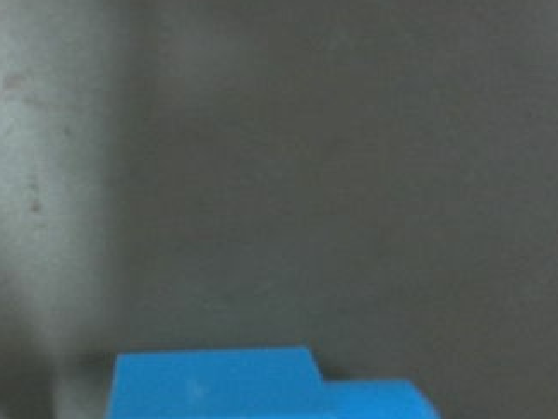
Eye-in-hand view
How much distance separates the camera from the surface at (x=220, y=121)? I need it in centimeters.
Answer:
14.6
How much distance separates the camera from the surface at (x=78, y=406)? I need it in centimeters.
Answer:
15.4
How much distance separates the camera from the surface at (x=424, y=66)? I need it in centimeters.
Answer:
14.8
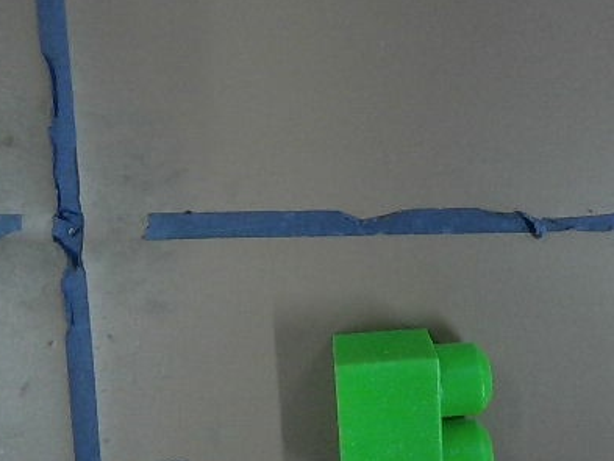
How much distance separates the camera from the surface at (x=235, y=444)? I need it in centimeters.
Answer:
29.4
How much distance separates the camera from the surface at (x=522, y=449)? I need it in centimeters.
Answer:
29.4
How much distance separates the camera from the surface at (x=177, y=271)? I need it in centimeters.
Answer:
27.9
